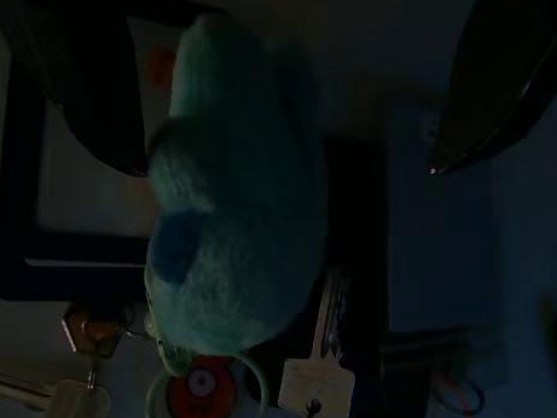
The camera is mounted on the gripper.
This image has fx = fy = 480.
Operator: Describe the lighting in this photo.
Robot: Very dim and underexposed
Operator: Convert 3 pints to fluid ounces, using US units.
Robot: 48 US fluid ounces
Operator: does the surface at (551, 355) sit closer to the lens than the silver key at (314, 375) does
Answer yes or no.
Robot: no
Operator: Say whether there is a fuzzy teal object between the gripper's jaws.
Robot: Yes, a fuzzy teal object is between the jaws.
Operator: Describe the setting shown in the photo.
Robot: A cluttered flat surface with small items
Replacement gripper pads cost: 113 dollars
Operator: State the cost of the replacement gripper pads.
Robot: The replacement gripper pads cost 113 dollars.
